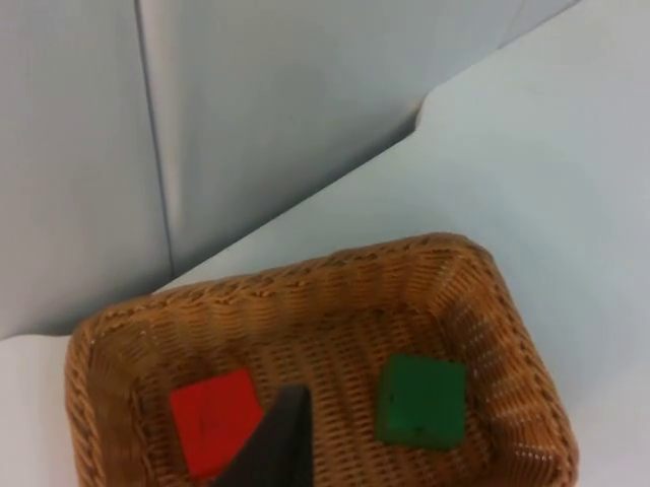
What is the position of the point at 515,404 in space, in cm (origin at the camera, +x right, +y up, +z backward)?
(12.6, -10.1, -42.3)

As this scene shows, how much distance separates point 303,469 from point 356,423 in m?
0.351

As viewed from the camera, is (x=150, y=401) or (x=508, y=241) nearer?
(x=150, y=401)

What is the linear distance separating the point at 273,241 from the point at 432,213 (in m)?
0.141

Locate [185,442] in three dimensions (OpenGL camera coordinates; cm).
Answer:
(-8.1, -10.7, -35.5)

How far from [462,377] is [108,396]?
220 mm

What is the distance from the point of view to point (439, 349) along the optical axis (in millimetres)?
463

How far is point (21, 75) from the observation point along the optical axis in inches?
10.60

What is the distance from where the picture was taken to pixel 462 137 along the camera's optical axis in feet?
1.905

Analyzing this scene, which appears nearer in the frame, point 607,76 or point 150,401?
point 150,401

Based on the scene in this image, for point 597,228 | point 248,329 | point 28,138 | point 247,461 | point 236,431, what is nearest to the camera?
point 247,461

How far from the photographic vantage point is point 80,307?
0.462 m

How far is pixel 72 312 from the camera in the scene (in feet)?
1.506

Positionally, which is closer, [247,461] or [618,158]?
[247,461]

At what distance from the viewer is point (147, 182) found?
1.300 feet

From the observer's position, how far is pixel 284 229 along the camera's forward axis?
50.4 cm

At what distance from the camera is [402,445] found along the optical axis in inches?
16.55

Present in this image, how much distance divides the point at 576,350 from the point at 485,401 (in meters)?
0.103

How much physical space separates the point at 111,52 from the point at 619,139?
1.637ft

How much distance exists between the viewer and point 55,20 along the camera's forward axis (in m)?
0.260

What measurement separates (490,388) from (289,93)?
0.249m

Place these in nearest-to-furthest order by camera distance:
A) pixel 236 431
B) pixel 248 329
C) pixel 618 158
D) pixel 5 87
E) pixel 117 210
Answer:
pixel 5 87
pixel 236 431
pixel 117 210
pixel 248 329
pixel 618 158

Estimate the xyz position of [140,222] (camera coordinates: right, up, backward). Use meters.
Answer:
(-0.128, 0.022, -0.427)
